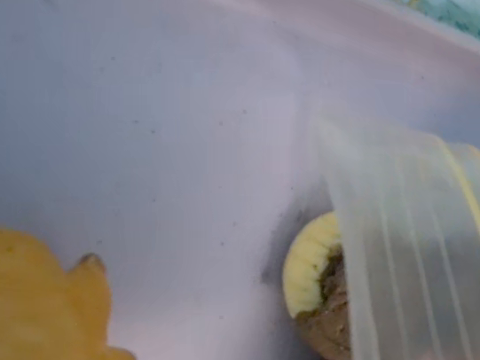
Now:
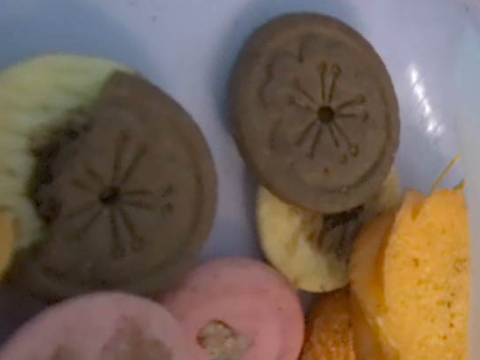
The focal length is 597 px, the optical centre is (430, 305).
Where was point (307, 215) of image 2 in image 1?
moved
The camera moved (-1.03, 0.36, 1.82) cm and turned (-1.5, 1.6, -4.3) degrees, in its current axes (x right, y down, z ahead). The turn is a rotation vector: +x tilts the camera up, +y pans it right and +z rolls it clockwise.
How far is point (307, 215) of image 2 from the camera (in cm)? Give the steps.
Same point in image 1: it moved, so can't triangulate
Depth ≈ 11.1 cm
